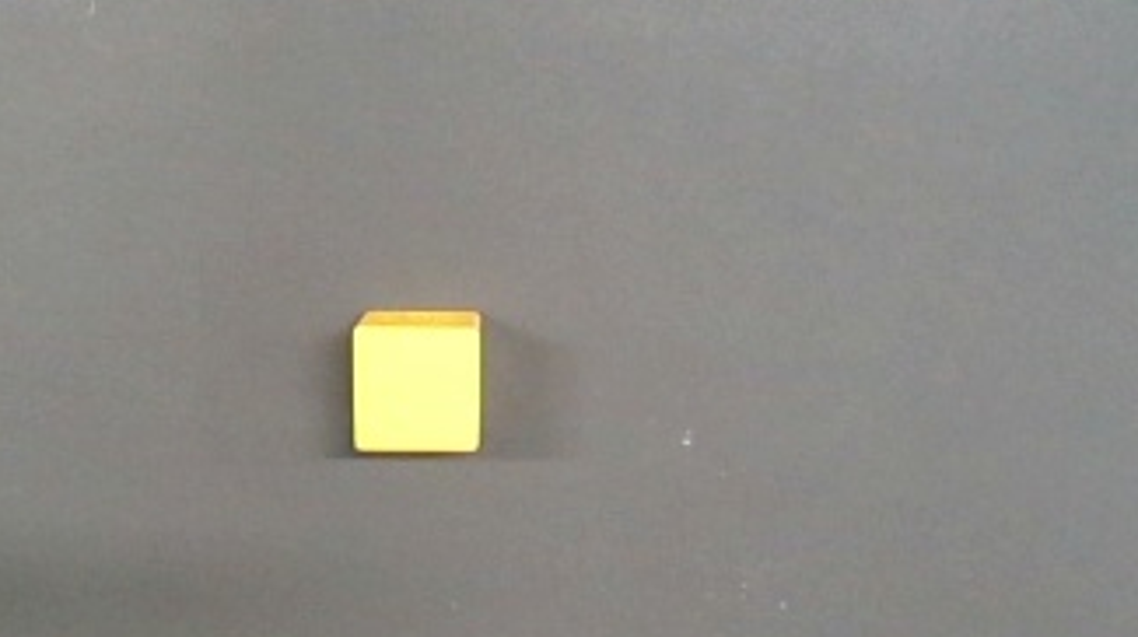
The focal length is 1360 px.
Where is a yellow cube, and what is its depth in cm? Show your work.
Position in the image: (414, 355)
Endpoints: (418, 313), (418, 453)
Apparent size = 453 - 313 = 140 px
Real size ≈ 5.6 cm
Depth = focal length × real size / apparent size = 1360 × 5.6 / 140 = 54.4 cm
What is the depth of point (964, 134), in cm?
55.1
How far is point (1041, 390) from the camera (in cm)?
57.3
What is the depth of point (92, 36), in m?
0.559
